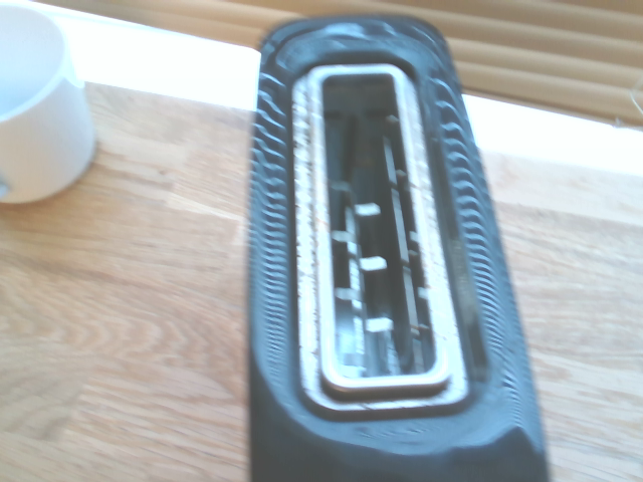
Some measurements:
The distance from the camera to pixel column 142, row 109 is 40 centimetres.
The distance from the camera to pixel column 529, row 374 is 16 centimetres.
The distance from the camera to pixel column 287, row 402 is 16 centimetres.
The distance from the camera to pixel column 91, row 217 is 36 centimetres.
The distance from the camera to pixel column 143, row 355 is 32 centimetres.
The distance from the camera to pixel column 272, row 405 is 16 centimetres.
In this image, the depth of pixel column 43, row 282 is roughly 34 centimetres.
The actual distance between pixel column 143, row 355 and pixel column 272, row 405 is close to 18 centimetres.
